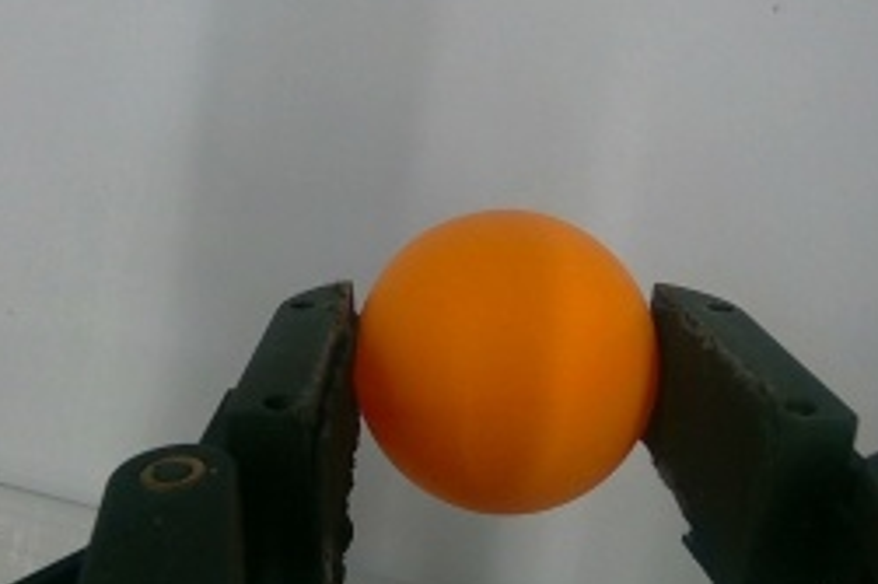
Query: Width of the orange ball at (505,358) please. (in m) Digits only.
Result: 0.034
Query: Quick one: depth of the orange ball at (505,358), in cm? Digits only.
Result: 7.9
